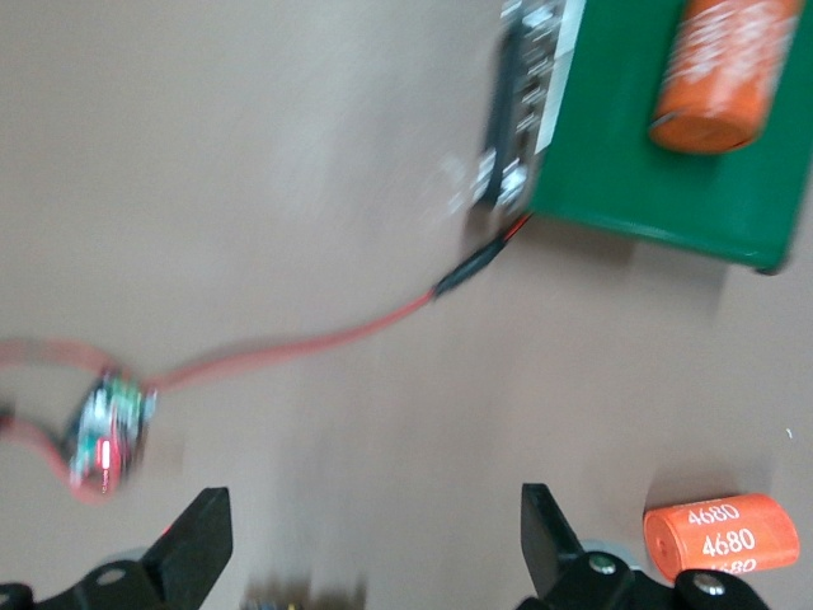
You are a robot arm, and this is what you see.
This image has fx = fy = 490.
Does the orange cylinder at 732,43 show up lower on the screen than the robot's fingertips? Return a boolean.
False.
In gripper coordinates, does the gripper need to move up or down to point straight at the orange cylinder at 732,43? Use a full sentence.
In the end effector's frame, pointing straight at the orange cylinder at 732,43 requires the gripper to move up.
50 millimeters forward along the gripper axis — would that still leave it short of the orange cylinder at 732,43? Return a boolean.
true
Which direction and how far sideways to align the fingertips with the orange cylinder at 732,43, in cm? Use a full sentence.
Laterally, the orange cylinder at 732,43 lies away from the gripper tips by 16.5 centimeters right.
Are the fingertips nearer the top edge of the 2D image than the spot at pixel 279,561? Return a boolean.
True.
